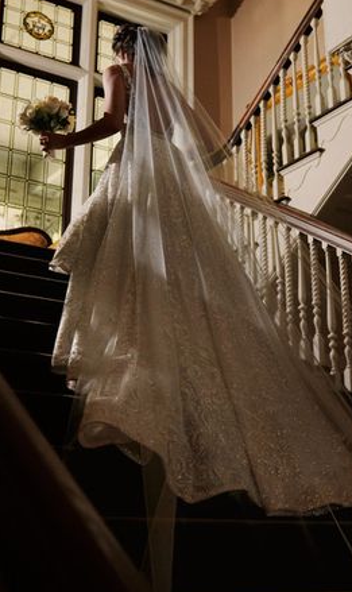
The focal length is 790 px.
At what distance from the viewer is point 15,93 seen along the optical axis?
914 cm

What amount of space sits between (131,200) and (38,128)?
1768mm

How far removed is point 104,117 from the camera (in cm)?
338

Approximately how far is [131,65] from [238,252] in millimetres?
1079

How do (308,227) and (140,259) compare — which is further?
(308,227)

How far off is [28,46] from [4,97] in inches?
30.4

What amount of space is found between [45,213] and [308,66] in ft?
12.2

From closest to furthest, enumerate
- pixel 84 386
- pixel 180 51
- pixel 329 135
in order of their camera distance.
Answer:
1. pixel 84 386
2. pixel 329 135
3. pixel 180 51

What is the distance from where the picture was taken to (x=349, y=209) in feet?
19.7

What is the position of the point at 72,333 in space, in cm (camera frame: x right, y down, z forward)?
(-35, 13, 265)

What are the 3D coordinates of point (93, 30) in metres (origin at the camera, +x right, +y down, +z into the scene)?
(-1.00, -3.23, 9.64)

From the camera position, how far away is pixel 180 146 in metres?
3.34

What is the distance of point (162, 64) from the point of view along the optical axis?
3528 mm

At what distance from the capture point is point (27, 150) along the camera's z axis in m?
8.97

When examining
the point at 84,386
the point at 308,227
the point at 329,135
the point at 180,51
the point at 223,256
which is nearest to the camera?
the point at 84,386

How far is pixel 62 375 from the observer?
318 cm

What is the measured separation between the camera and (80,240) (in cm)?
293

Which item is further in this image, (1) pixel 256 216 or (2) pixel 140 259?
(1) pixel 256 216

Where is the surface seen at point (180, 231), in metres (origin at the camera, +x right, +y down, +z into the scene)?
(0.02, -0.24, 2.92)

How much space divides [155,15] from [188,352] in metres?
8.48

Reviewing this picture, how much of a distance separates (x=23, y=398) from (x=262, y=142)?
175 inches

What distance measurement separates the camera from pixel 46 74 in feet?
30.7

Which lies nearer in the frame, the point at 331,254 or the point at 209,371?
the point at 209,371
